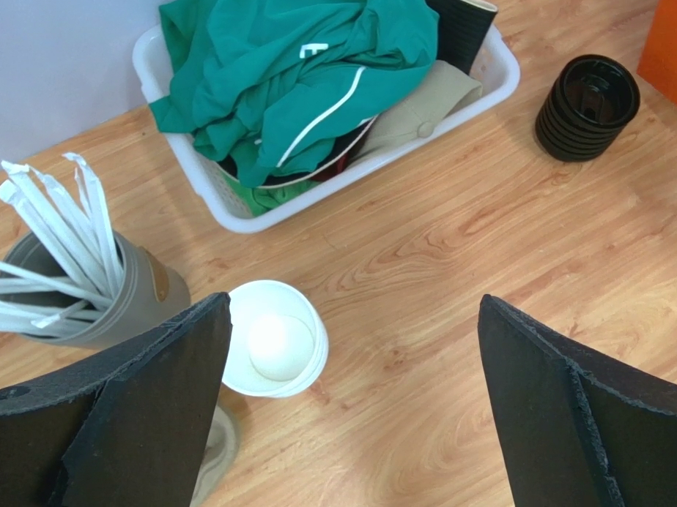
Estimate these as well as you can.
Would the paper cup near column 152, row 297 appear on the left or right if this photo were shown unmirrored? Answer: left
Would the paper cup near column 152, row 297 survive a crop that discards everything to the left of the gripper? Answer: no
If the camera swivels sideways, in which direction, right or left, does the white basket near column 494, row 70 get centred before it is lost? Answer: right
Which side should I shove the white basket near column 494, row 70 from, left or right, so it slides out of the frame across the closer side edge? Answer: left
